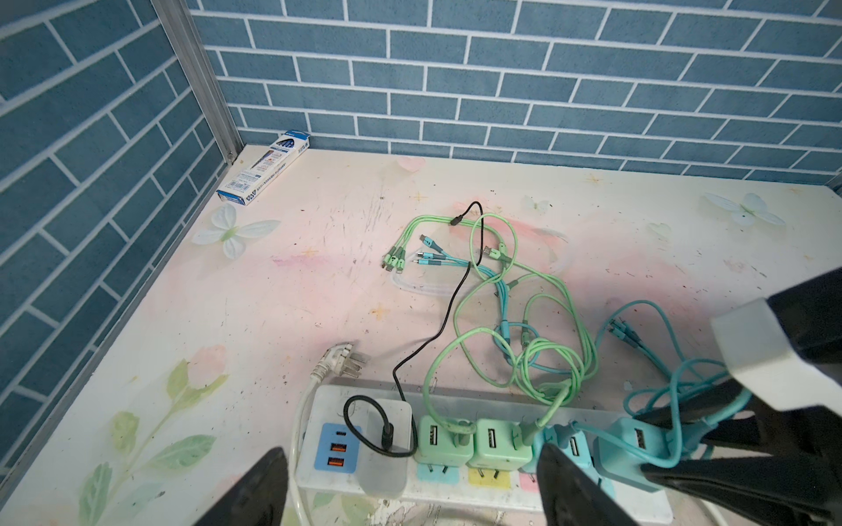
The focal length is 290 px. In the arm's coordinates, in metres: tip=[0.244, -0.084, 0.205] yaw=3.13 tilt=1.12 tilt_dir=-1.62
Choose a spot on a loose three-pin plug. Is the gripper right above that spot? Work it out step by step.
Loose three-pin plug: pixel (343, 360)
Spot straight below the gripper: (393, 495)
Gap right in the picture ~ -0.054 m
Gap up in the picture ~ 0.120 m
Picture right, in the arm's axes = (cos(yaw), sin(yaw)) = (cos(3.13), sin(3.13)) = (-1.000, 0.012)
Picture up, in the arm's axes = (-sin(yaw), cos(yaw)) = (-0.012, -1.000)
Move = gap right * picture right + gap up * picture up = -0.054 * (-1.000, 0.012) + 0.120 * (-0.012, -1.000) = (0.053, -0.121) m
Goal = tip + move = (0.244, -0.084) + (0.053, -0.121) = (0.297, -0.205) m
Distance to move = sqrt(0.053**2 + (-0.121)**2) = 0.132 m
Lined up (within 0.02 m)? 0.132 >= 0.02, so no
